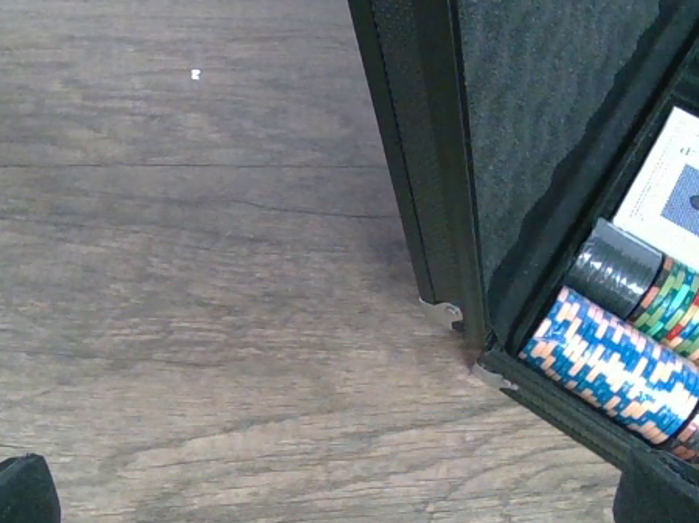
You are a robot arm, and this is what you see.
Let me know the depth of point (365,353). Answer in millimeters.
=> ~298 mm
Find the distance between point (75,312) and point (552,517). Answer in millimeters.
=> ~244 mm
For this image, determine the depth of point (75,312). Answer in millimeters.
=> ~297 mm
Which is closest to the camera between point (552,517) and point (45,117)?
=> point (552,517)
